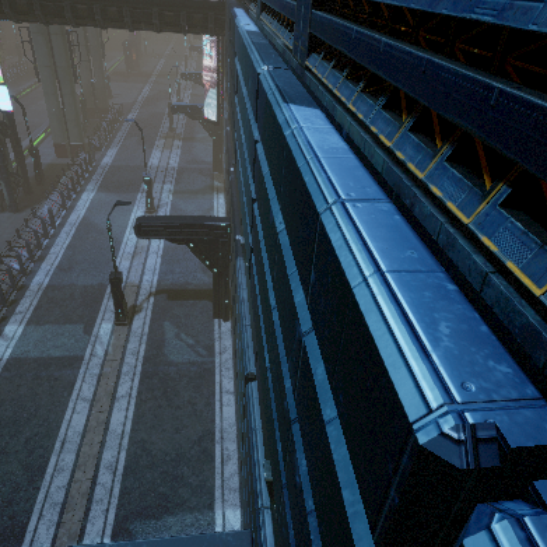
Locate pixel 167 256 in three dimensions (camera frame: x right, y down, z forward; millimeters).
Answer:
(-5679, -917, 24232)

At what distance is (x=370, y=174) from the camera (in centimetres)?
297

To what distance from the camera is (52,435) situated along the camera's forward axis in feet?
48.4

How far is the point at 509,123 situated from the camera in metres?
1.59

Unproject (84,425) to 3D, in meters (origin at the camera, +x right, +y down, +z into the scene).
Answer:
(-6.30, 5.10, 15.17)

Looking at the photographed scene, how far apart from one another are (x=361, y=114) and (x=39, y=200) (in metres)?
30.0

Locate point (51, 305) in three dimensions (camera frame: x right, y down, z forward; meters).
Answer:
(-9.87, 1.42, 20.22)

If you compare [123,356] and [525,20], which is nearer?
[525,20]

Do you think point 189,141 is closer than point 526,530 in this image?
No

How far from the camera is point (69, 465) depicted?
13956 mm

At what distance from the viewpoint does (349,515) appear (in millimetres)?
2091

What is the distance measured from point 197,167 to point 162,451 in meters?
25.3

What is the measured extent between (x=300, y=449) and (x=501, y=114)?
107 inches

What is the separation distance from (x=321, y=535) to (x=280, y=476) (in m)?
1.74

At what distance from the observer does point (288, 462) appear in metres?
3.81

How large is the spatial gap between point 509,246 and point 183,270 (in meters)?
22.3

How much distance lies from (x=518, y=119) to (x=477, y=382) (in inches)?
36.2

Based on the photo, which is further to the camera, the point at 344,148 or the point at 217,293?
the point at 217,293

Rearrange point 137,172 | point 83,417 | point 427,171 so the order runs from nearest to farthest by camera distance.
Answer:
point 427,171
point 83,417
point 137,172

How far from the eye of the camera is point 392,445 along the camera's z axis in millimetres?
1550

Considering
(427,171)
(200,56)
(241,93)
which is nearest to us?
(427,171)

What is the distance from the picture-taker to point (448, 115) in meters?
2.01

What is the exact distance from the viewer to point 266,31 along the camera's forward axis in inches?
347
